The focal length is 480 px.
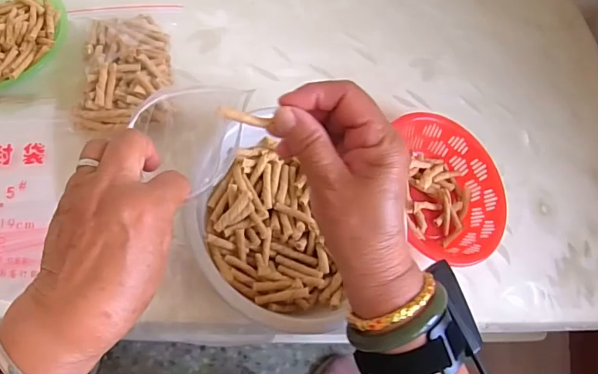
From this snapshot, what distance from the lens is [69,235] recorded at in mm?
229

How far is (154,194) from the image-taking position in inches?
9.85

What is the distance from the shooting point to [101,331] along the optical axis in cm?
22.1

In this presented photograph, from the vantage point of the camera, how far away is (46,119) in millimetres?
427

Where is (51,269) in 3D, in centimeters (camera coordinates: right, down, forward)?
(-13.2, 4.2, 22.7)

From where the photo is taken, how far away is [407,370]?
28.1 centimetres

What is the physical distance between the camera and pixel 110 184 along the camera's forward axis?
23.9 centimetres

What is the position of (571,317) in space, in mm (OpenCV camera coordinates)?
(387, 141, 559)

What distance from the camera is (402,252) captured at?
28.1cm

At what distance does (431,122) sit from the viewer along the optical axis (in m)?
0.53

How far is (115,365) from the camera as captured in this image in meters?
0.74
